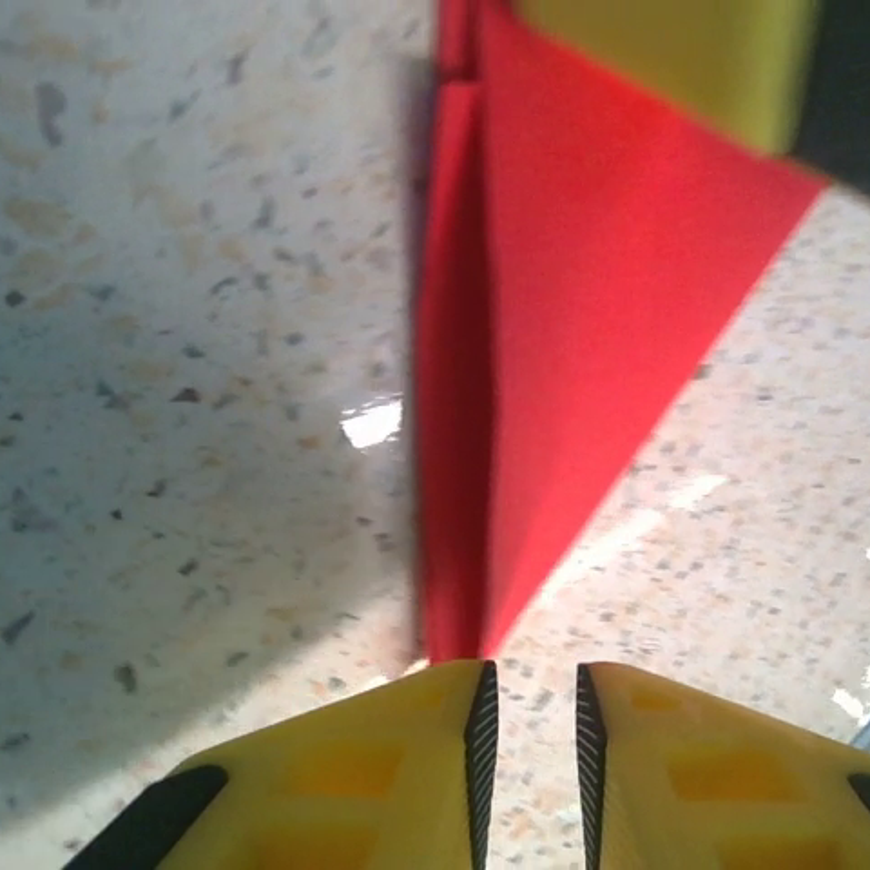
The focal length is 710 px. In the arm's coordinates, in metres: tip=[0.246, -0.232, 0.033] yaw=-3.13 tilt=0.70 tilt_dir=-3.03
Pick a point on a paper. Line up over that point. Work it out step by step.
Paper: pixel (564, 272)
Spot straight below the gripper: (443, 609)
Gap right in the image ≈ 0.025 m
Gap up in the image ≈ 0.049 m
Image right, in the arm's axes = (cos(yaw), sin(yaw)) = (cos(-3.13), sin(-3.13)) = (-1.000, -0.012)
Image up, in the arm's axes = (-sin(yaw), cos(yaw)) = (0.012, -1.000)
Move = gap right · image right + gap up · image up = 0.025 · (-1.000, -0.012) + 0.049 · (0.012, -1.000) = (-0.024, -0.049) m
New position = tip + move = (0.246, -0.232) + (-0.024, -0.049) = (0.222, -0.281) m
Distance to move = √((-0.024)² + (-0.049)²) = 0.055 m
Already lined up (within 0.02 m)? 0.055 ≥ 0.02, so no
